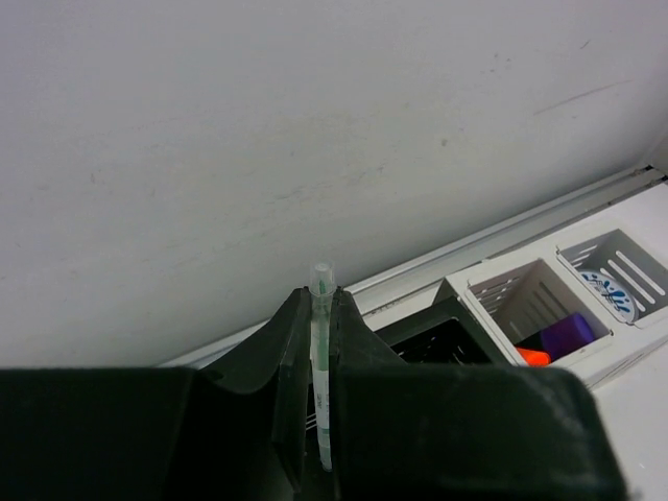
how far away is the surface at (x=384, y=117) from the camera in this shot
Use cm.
35.9 centimetres
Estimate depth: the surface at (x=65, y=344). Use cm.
35.3 centimetres
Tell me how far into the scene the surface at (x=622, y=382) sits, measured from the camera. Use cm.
40.3 centimetres
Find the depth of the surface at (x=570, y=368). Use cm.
26.8 centimetres
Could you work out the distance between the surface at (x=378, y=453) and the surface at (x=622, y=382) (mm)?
479 millimetres
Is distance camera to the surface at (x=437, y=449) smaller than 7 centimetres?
Yes
